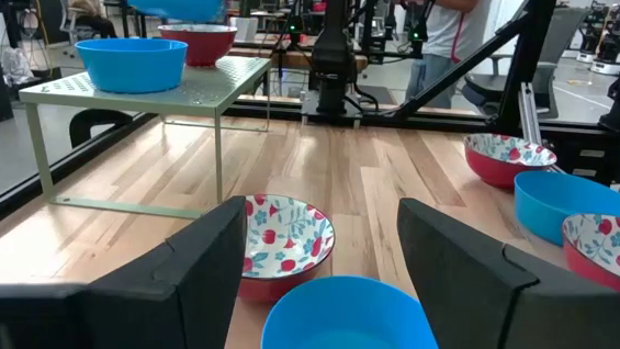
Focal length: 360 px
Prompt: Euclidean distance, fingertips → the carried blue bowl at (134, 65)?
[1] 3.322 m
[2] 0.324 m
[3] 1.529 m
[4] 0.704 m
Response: 2

